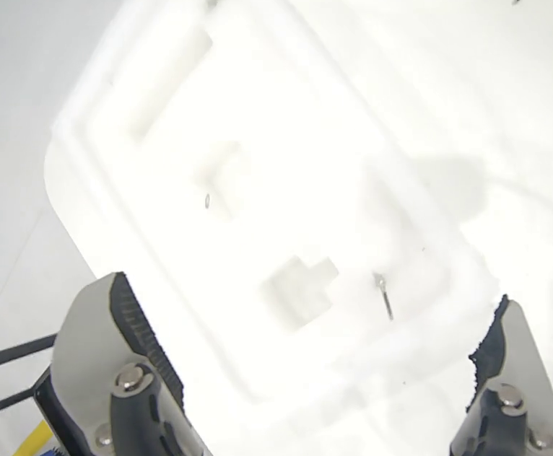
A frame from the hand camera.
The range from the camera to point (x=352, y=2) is 23.1 cm.
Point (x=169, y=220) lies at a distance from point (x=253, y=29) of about 13.5 cm.
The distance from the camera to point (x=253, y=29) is 22.1 cm.
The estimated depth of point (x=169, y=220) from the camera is 26.5 cm.
